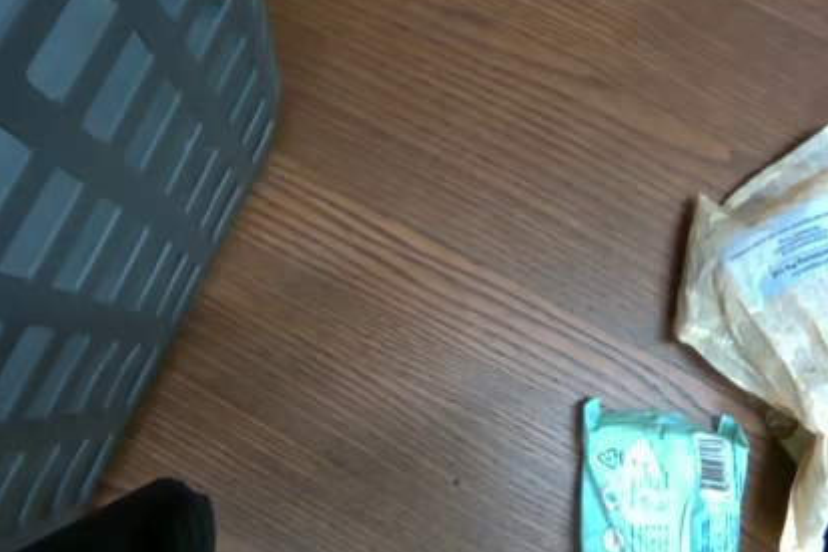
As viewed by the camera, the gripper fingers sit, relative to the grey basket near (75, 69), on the right.
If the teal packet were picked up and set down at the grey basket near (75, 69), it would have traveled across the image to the left.
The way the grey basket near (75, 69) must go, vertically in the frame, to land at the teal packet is down.
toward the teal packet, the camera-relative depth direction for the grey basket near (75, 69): farther
